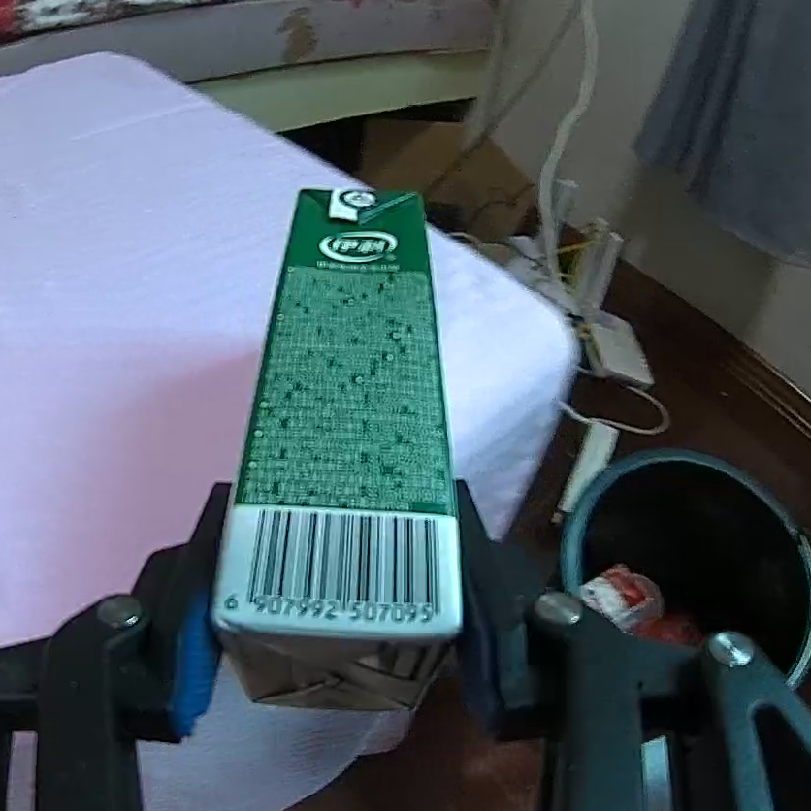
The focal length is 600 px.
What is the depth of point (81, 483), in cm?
16.5
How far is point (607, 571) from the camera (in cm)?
49.5
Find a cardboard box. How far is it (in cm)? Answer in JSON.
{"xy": [340, 556], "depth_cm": 8.7}
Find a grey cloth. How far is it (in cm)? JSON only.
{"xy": [750, 117], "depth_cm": 55.1}
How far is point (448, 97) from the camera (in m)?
0.98
